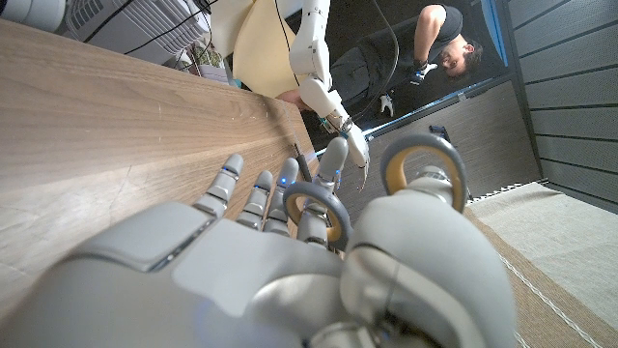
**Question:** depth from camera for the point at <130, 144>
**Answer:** About 19.8 cm.

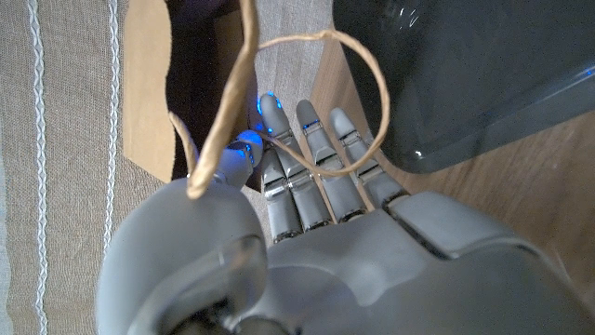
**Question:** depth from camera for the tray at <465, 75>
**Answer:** About 15.5 cm.

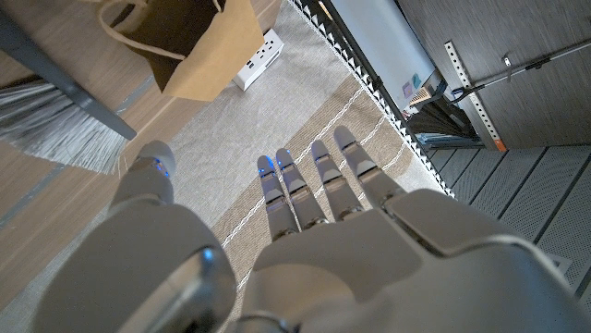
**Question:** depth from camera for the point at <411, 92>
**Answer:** About 143.3 cm.

